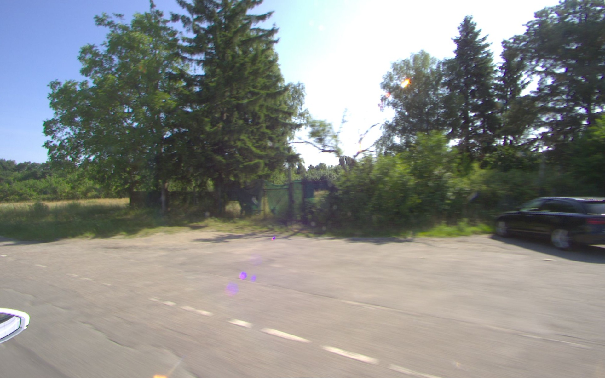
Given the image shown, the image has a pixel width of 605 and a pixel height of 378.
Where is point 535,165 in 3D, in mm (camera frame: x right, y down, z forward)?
(17918, -2146, 23877)

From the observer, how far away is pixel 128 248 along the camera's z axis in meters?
9.73

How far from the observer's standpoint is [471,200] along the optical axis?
13874 mm

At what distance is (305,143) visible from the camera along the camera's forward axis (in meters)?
15.6

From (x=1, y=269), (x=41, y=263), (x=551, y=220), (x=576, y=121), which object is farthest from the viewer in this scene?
(x=576, y=121)

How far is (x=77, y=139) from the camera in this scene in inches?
751

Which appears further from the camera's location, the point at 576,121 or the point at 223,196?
the point at 576,121

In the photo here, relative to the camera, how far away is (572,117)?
22605 millimetres

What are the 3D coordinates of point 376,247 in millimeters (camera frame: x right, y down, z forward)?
(2264, 1569, 9556)

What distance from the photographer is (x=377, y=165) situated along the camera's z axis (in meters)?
14.0

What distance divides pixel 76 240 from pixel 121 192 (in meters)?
12.7

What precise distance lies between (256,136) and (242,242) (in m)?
11.1

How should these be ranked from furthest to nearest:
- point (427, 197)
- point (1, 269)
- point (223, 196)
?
1. point (223, 196)
2. point (427, 197)
3. point (1, 269)

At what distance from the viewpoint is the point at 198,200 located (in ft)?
59.7

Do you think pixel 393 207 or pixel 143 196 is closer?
pixel 393 207

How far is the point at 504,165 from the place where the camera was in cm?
2640

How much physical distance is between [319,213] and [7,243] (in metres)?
11.7

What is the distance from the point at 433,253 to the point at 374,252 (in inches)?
62.5

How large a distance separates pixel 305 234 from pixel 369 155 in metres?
4.64

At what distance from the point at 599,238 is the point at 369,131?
29.4 ft

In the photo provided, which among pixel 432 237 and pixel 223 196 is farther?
pixel 223 196

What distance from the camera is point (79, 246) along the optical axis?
1042cm

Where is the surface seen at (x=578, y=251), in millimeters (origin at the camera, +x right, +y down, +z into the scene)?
(7679, 1518, 8629)
